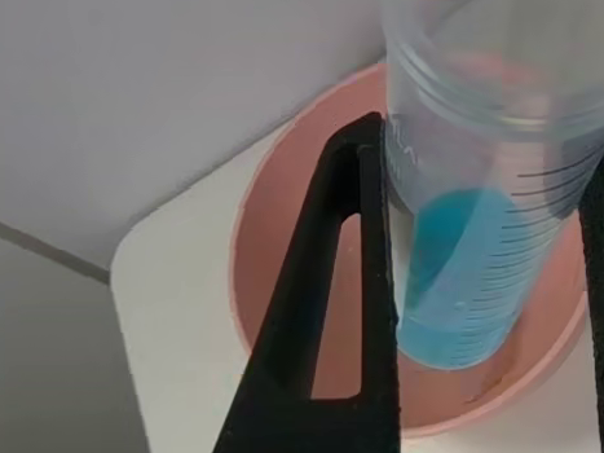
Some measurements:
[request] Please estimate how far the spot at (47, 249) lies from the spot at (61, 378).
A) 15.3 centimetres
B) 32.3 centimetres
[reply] A
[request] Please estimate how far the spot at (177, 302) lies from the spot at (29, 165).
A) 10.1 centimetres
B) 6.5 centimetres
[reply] A
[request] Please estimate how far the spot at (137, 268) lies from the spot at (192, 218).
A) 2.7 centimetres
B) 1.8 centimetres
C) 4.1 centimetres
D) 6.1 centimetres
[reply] C
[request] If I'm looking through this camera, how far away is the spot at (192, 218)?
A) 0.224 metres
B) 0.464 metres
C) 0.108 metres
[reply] B
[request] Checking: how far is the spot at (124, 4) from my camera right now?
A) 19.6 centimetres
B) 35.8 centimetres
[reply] B
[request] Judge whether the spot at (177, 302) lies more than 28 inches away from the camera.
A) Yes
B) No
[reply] B
